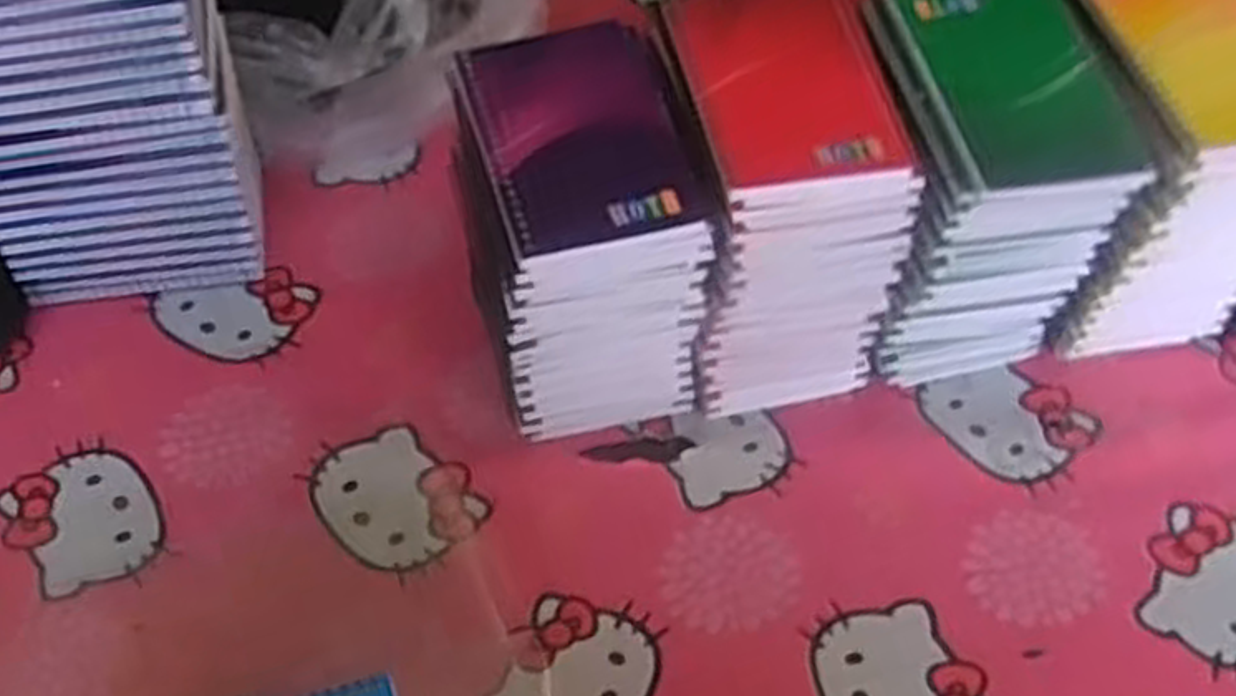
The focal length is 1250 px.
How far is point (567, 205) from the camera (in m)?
0.565
